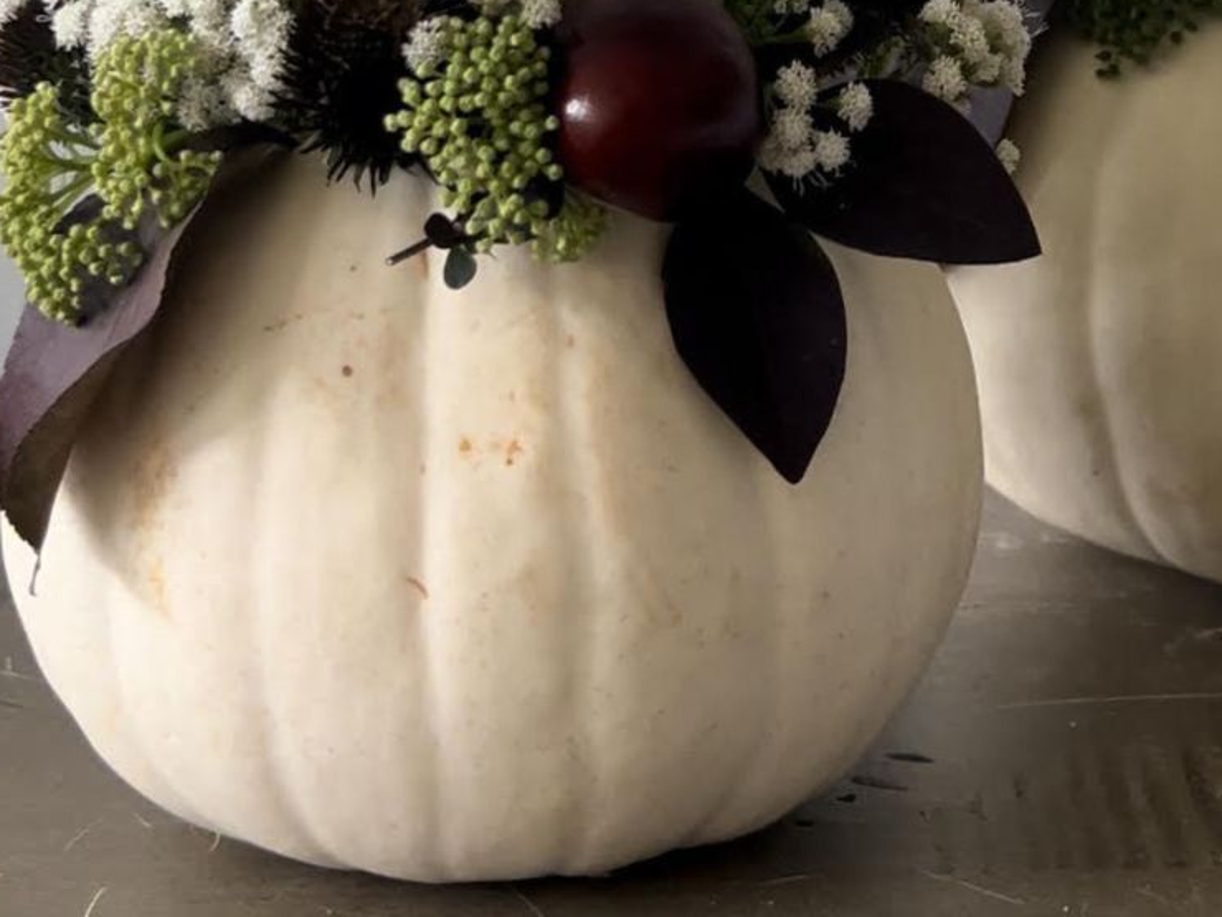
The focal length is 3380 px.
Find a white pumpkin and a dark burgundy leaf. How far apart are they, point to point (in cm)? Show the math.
White pumpkin: pixel (487, 552), depth ≈ 59.9 cm
Dark burgundy leaf: pixel (68, 382), depth ≈ 60.4 cm
Gap across the image ≈ 8.2 cm
Depth gap = 60.4 - 59.9 = 0.5 cm
Straight-line distance = sqrt(gap across the image^2 + depth gap^2) = sqrt(8.2^2 + 0.5^2) = 8.2 cm
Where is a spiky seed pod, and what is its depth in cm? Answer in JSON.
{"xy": [354, 60], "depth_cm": 59.1}
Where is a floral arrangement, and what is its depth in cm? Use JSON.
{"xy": [469, 73], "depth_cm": 58.0}
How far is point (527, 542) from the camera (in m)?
0.601
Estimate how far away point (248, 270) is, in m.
0.615
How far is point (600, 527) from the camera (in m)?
0.605
